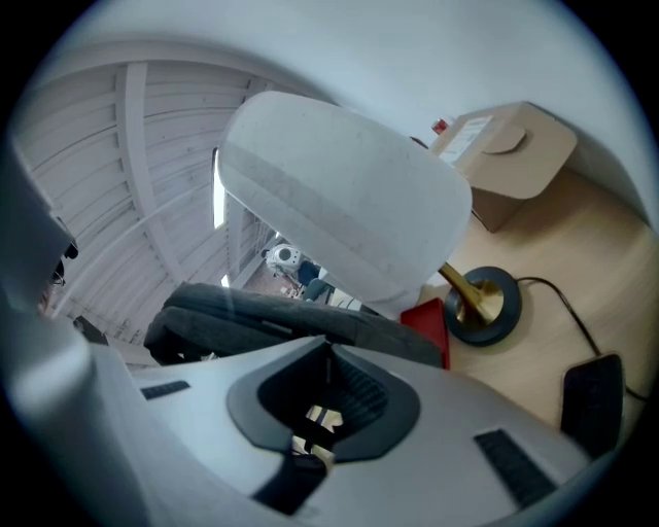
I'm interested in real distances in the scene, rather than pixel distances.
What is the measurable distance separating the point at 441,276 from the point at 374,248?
31.8 cm

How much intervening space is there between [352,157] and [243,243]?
14.211ft

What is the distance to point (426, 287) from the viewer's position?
1.078 ft

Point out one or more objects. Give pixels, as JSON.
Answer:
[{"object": "cardboard box", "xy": [515, 155]}, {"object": "bag", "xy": [258, 314]}]

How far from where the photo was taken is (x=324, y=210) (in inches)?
3.40

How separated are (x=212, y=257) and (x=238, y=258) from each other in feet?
2.39

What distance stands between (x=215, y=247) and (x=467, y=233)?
3.83m

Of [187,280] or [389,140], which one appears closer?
[389,140]

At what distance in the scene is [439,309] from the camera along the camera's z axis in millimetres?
252

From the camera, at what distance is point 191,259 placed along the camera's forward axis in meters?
2.30

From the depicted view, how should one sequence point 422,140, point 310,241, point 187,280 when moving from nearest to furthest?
point 310,241 < point 422,140 < point 187,280

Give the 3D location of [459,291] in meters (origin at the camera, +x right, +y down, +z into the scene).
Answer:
(0.174, 0.041, 0.170)

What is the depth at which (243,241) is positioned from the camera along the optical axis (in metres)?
3.71

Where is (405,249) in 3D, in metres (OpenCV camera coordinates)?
(0.043, -0.007, 0.083)

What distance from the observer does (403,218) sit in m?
0.08

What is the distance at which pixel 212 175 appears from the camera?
1358 mm

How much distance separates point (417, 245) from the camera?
0.08 metres

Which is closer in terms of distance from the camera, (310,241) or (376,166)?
(376,166)
